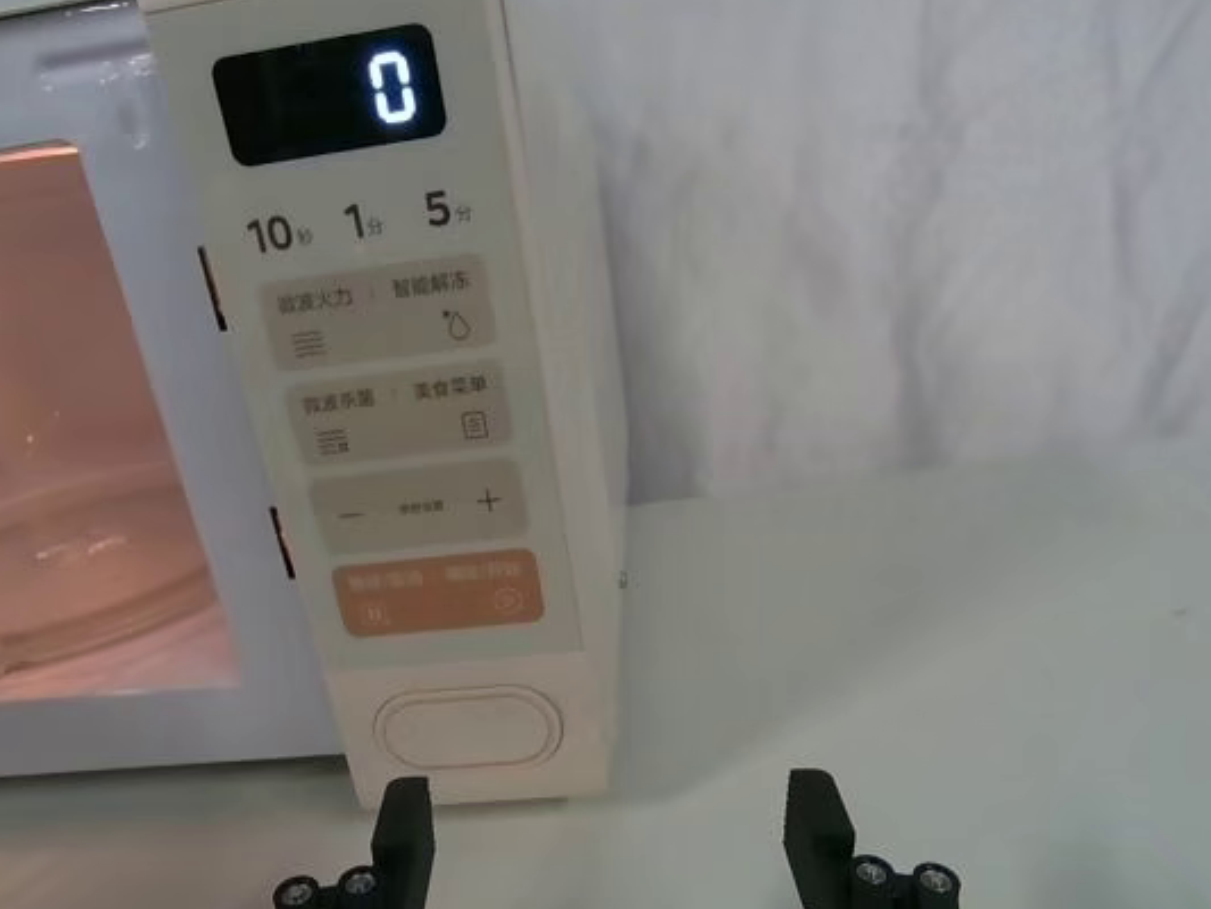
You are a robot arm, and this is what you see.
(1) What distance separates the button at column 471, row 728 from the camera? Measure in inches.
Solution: 10.5
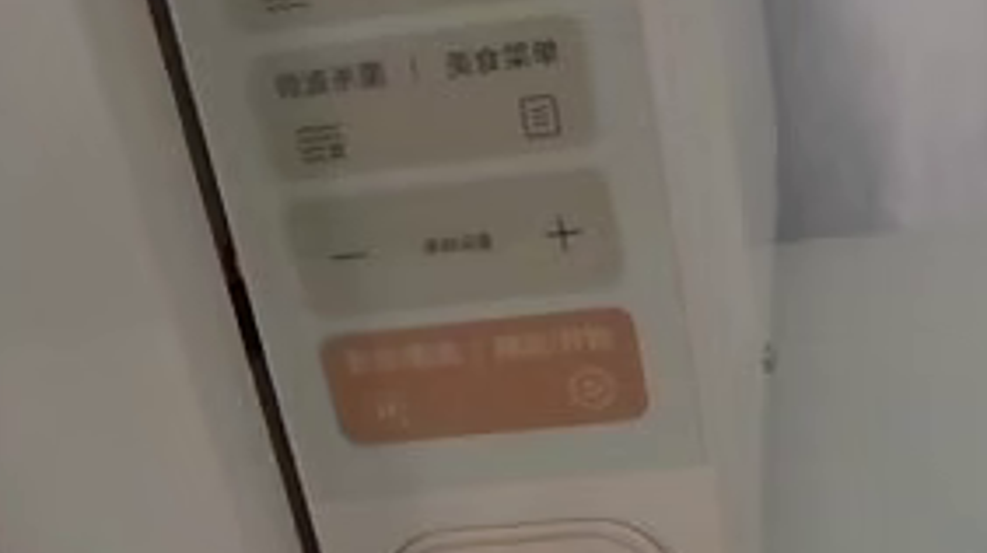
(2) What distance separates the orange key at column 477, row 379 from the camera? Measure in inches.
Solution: 9.8
